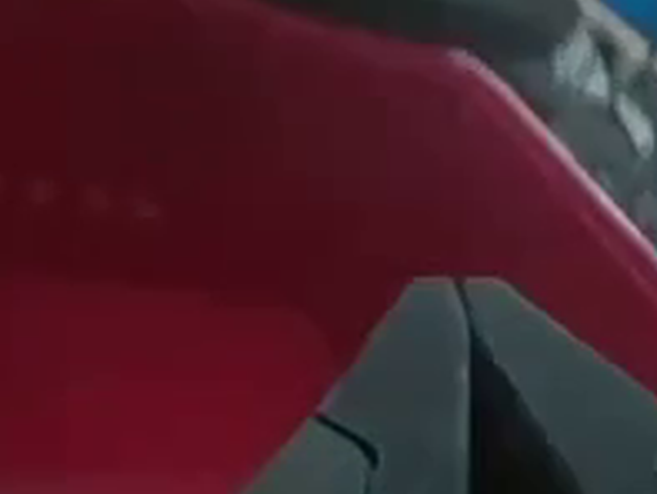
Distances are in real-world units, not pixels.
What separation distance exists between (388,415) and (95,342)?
21.50 inches

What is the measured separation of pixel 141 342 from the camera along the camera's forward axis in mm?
624

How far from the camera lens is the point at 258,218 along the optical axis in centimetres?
66.9

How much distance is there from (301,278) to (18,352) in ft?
0.65

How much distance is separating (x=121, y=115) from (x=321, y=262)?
174mm

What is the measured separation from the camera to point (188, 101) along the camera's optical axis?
1.962 ft

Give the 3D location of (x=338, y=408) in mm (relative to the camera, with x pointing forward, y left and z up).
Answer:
(77, -1, -11)

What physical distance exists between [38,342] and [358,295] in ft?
0.65

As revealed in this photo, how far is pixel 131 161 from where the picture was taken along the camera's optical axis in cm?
60.7

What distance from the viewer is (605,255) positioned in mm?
532

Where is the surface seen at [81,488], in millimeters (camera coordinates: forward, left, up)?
(517, 116, -112)

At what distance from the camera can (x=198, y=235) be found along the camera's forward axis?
0.66m

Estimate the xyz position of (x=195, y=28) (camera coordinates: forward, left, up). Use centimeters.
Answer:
(57.2, 7.1, 11.8)

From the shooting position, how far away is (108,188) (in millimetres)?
611

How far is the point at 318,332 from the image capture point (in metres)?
0.71

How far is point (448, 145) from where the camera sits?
25.20 inches
